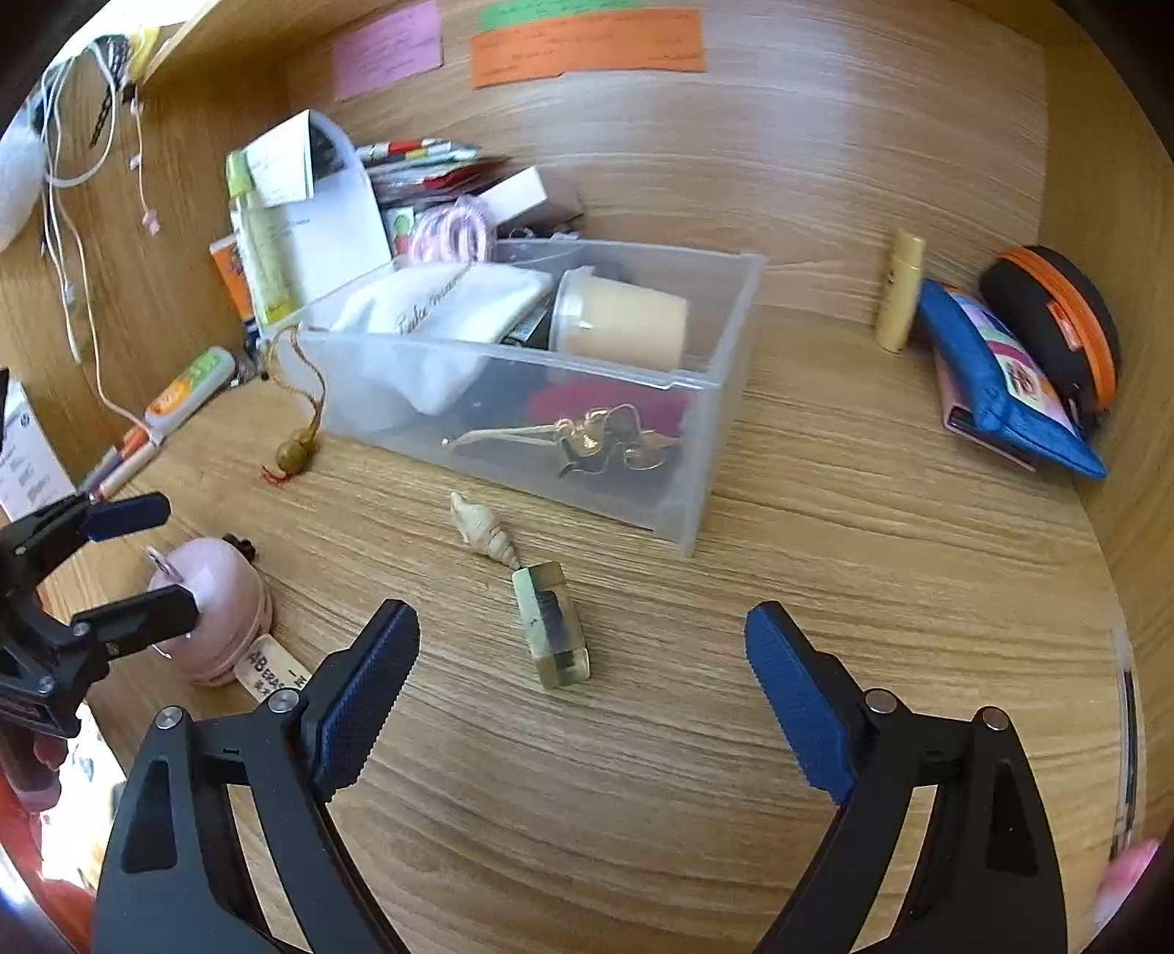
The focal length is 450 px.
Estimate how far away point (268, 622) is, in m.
0.15
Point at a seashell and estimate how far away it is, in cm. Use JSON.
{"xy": [481, 529], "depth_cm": 17.3}
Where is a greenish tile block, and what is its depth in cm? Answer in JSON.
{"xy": [551, 624], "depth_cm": 13.0}
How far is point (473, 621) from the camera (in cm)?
15.8
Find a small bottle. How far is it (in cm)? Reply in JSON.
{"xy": [899, 294], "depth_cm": 26.0}
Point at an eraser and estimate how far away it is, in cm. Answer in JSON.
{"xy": [272, 672], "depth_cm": 12.9}
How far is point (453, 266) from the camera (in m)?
0.23
